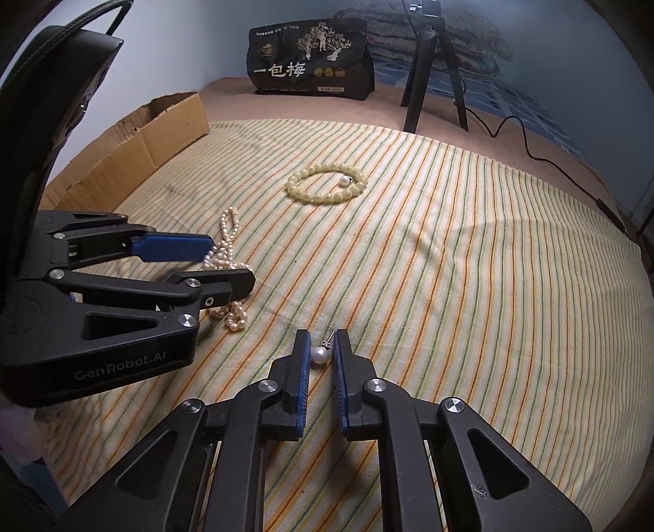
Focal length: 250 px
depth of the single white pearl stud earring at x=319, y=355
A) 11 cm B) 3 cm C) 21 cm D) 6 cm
A

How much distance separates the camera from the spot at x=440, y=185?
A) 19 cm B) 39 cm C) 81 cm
A

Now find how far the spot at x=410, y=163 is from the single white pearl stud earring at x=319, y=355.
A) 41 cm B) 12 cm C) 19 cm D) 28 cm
C

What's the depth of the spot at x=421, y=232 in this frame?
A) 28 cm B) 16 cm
B

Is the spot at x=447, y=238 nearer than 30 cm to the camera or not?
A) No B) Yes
B

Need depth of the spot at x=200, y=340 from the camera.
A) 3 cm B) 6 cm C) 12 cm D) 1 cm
C

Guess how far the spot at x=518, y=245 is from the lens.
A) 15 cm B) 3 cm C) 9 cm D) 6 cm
A

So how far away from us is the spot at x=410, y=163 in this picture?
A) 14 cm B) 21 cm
B

